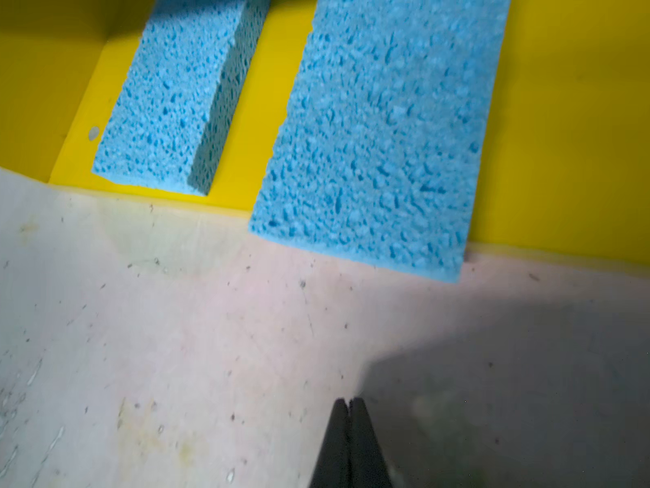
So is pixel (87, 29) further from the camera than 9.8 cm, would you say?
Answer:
yes
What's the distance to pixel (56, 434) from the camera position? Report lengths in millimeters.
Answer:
about 160 mm
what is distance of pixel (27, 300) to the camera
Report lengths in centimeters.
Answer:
about 20.1 cm
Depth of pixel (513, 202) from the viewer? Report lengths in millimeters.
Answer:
about 89 mm
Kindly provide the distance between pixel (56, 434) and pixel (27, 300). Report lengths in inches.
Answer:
about 3.6 in
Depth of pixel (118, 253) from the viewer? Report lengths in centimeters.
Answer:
about 17.7 cm
